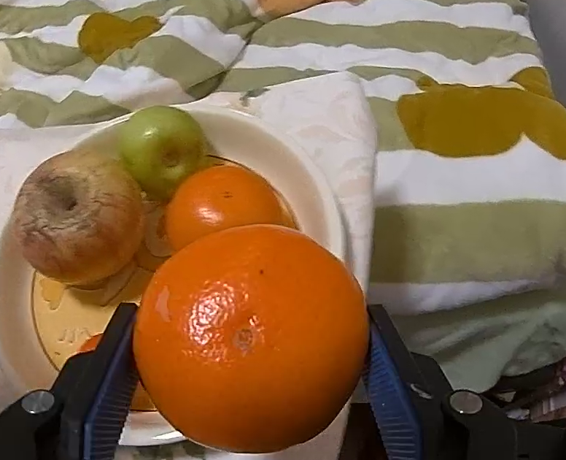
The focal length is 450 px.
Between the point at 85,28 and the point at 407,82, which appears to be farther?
the point at 85,28

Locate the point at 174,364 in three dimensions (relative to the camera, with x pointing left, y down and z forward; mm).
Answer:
(23, 29, 92)

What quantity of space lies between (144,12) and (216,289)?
81.0cm

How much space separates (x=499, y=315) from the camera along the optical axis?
447 mm

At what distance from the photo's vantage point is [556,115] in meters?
0.39

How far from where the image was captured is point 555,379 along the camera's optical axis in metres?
0.60

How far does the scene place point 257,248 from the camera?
0.344ft

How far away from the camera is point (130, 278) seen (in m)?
0.24

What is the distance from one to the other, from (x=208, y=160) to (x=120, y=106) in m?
0.34

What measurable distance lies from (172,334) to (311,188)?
153mm

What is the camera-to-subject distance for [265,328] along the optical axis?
0.306 feet

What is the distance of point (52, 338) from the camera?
223mm

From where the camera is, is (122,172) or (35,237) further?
(122,172)

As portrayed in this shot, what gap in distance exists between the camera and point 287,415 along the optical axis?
0.304 ft

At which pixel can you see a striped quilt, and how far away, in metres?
(248, 47), 0.670 metres

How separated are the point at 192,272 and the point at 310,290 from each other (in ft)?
0.09

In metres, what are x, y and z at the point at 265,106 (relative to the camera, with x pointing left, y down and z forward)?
(0.012, -0.088, 0.312)

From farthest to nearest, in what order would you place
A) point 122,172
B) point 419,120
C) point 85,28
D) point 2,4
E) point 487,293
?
1. point 2,4
2. point 85,28
3. point 419,120
4. point 487,293
5. point 122,172
